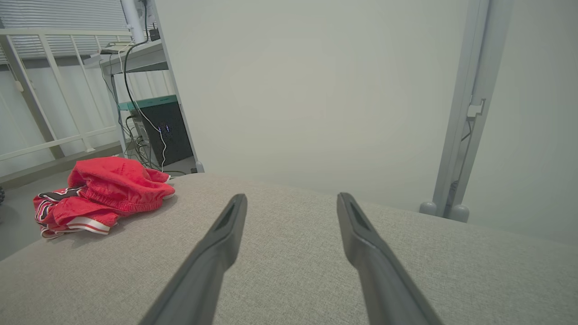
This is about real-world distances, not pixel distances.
measured distance the spot at pixel column 210, row 83 to the spot at pixel column 295, row 18: 0.407 metres.
measured distance the spot at pixel column 321, row 93 to the spot at pixel column 206, row 280: 0.646 metres.
measured distance the spot at pixel column 500, row 122 to the spot at pixel column 122, row 132: 2.113 metres.
